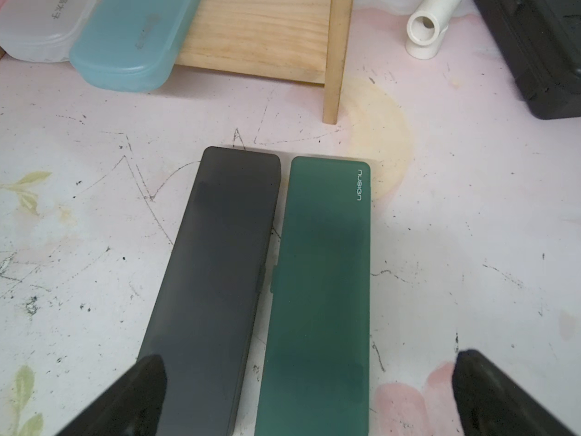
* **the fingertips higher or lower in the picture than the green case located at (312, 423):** higher
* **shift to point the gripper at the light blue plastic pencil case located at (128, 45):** 5.5 in to the left, 3.0 in up
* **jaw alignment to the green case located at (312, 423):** 0.1 in to the right, 4.4 in down
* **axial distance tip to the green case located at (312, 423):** 1.8 in
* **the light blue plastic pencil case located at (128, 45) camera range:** 9.5 in
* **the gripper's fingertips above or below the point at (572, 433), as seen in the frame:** above
